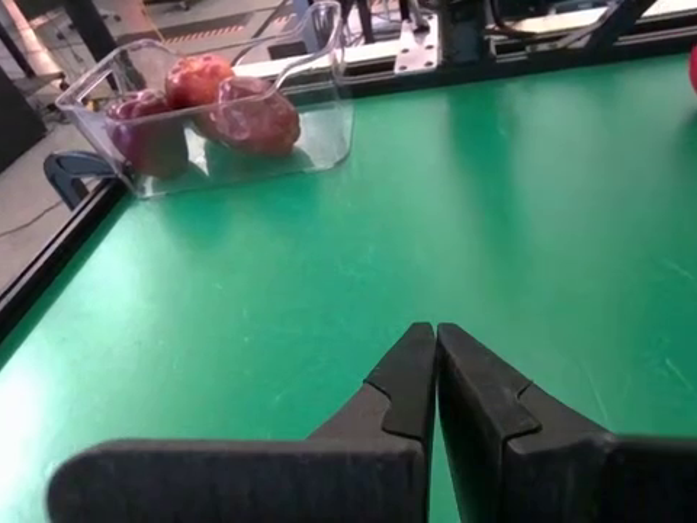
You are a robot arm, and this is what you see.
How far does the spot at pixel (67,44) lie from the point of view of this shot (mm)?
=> 4177 millimeters
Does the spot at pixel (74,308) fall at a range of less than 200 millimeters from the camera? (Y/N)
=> N
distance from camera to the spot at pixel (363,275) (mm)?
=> 337 millimeters
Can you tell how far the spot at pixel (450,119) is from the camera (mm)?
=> 471 millimeters
